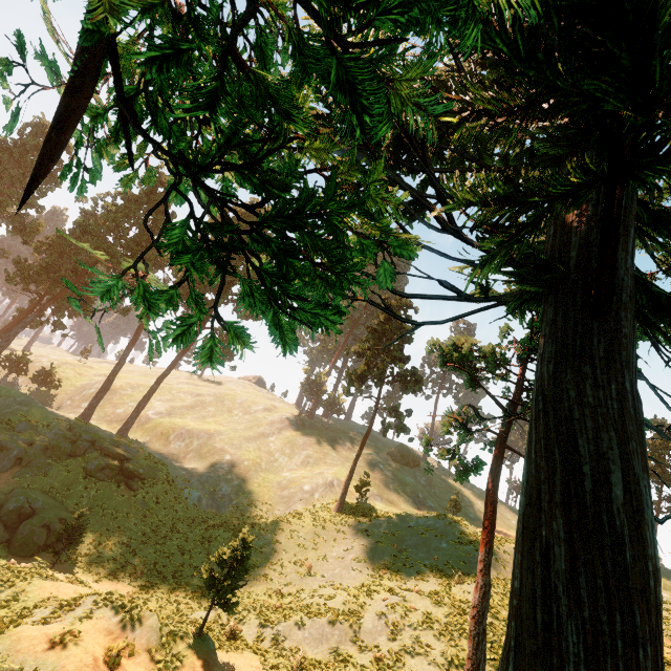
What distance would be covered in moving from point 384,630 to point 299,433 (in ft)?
125

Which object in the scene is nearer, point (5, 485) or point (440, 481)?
point (5, 485)

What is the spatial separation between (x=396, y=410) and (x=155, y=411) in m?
33.8

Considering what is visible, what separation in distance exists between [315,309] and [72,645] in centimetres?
1409

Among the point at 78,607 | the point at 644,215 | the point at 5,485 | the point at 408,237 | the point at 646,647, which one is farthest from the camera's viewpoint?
the point at 5,485

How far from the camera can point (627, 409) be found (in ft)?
14.0

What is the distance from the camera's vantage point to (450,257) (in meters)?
5.56

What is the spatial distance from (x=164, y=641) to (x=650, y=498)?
567 inches

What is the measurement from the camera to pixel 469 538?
27.5 metres

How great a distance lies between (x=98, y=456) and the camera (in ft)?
93.2

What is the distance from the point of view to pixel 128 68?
2.01 metres

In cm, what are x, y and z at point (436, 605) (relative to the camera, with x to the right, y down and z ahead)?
(553, 1476, 1834)

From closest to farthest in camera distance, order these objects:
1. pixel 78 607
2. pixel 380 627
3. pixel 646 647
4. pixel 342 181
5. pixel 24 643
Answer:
pixel 342 181, pixel 646 647, pixel 24 643, pixel 78 607, pixel 380 627

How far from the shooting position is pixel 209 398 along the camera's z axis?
5766cm

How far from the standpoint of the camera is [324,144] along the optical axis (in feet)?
5.52

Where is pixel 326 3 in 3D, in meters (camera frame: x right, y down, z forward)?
(-0.03, -1.07, 1.08)

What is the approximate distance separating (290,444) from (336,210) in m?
50.7

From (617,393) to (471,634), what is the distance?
11749 millimetres

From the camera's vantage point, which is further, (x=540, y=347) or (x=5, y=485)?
(x=5, y=485)

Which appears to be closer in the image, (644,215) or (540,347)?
(540,347)

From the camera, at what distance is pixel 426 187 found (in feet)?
37.6

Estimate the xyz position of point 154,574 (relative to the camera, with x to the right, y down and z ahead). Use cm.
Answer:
(-1242, 1638, 2305)

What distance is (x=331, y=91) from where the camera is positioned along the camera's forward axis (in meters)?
1.17
